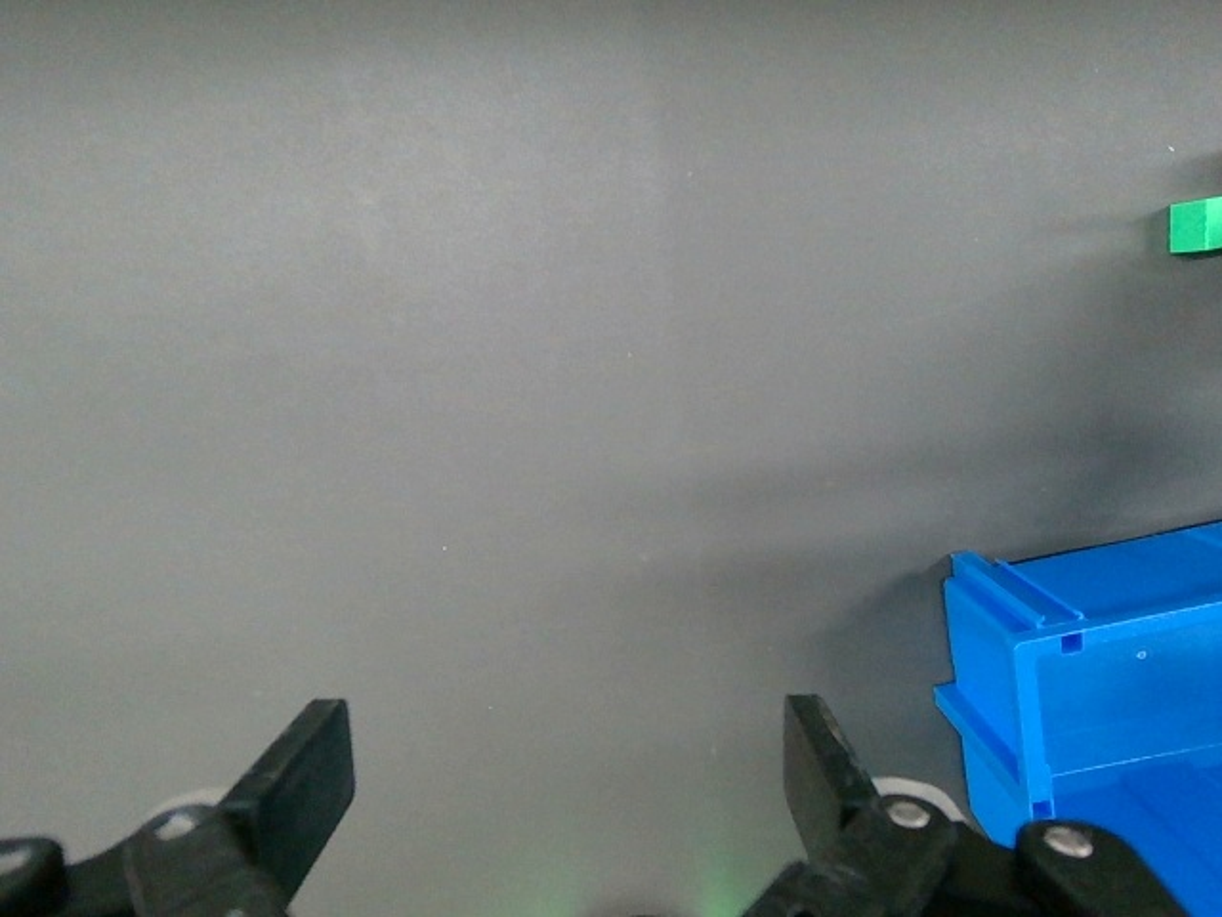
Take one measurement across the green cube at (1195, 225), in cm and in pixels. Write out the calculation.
True size: about 3.6 cm
Edge pixels: (1195, 201), (1195, 253)
Size in pixels = 253 - 201 = 52 px
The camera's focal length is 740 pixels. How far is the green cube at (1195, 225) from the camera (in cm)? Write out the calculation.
Distance from the camera = focal length * true size / size in pixels = 740 * 3.6 / 52 = 51.2 cm
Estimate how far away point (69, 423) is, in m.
0.567
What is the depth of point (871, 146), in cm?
52.7
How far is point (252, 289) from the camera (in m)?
0.545
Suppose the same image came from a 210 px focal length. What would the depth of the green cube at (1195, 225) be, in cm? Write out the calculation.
Distance from the camera = focal length * true size / size in pixels = 210 * 3.6 / 52 = 14.5 cm
